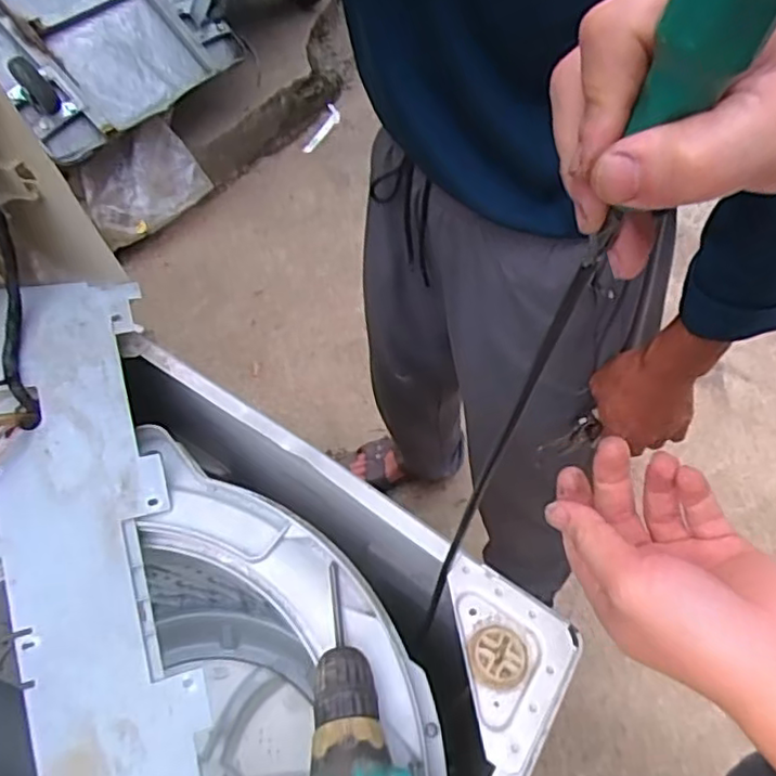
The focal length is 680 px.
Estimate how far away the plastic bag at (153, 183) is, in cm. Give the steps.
Endpoints: (90, 217), (188, 149)
Actual size ~ 30.0 cm
Apparent size = sqrt((188 - 90)**2 + (217 - 149)**2) = 119 px
Distance from the camera = focal length * actual size / apparent size = 680 * 30.0 / 119 = 171.4 cm
